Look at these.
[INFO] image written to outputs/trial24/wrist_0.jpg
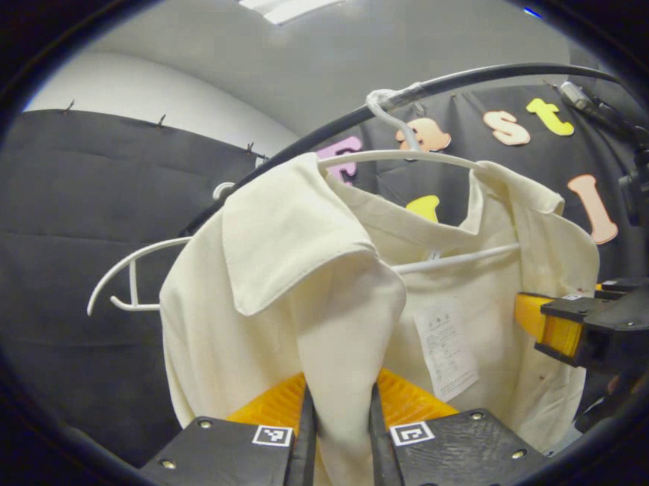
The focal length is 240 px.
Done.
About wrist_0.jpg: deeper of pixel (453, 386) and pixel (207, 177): Pixel (207, 177).
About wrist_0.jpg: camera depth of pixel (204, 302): 11.5 cm.
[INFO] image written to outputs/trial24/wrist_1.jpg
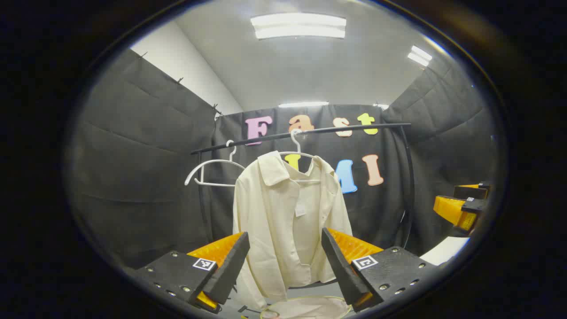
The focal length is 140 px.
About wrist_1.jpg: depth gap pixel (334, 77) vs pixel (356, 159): 102.1 cm.
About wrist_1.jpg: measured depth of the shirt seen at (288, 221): 36.9 cm.
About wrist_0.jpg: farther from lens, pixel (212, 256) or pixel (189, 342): Pixel (212, 256).
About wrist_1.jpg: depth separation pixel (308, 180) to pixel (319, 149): 69.9 cm.
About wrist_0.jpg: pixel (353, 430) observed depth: 7.5 cm.
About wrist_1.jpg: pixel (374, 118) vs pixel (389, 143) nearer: Pixel (389, 143).
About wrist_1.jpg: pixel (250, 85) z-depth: 240.4 cm.
